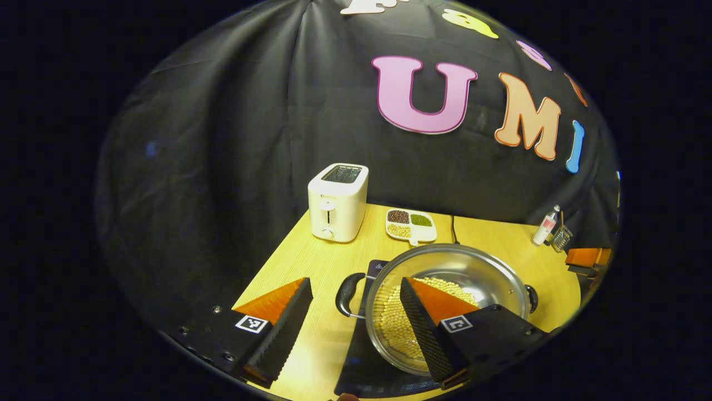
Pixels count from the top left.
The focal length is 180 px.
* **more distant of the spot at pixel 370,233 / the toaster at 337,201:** the spot at pixel 370,233
